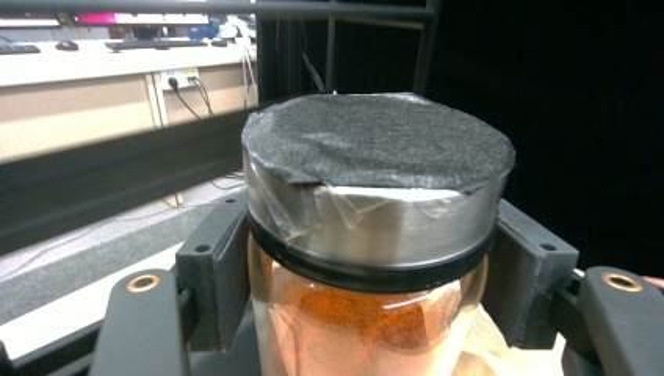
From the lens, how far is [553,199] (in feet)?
3.290

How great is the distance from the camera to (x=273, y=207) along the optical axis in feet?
0.211

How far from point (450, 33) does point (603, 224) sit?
0.712 m

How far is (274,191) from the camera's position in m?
0.062

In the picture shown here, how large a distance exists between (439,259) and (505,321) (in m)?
0.037

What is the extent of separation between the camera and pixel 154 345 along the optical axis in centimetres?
5.2

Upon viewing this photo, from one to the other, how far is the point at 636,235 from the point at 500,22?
689mm

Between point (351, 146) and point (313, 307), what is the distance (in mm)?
34

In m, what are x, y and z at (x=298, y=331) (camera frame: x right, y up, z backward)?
(-0.007, -0.030, -0.072)

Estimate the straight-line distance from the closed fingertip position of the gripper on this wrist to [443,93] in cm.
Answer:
111.1

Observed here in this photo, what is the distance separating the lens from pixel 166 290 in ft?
0.209

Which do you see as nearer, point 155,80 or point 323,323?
point 323,323

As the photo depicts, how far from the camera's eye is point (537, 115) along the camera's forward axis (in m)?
0.964

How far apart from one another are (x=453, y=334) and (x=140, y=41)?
1983mm

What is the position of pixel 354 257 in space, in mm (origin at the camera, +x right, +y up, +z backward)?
(4, -12, -61)

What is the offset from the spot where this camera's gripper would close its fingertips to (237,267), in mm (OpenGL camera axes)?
(-32, -11, 32)

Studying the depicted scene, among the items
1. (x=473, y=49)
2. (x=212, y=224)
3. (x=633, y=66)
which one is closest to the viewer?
(x=212, y=224)

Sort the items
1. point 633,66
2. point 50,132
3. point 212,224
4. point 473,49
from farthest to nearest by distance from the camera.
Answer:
point 50,132 > point 473,49 > point 633,66 > point 212,224

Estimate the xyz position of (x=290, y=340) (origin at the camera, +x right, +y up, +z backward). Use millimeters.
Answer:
(-9, -33, -75)

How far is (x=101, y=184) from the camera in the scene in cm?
26.7

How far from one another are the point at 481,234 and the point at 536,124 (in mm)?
1081

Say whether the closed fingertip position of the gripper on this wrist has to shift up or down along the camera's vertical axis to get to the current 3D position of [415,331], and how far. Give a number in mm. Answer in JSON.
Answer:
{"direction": "down", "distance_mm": 22}

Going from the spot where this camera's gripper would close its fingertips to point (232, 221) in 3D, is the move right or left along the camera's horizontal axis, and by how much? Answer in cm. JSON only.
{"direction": "left", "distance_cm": 3.4}

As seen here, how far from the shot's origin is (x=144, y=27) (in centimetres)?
168.5

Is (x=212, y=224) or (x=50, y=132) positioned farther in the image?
(x=50, y=132)

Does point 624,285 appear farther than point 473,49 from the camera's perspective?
No

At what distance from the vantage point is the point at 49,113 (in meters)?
1.205
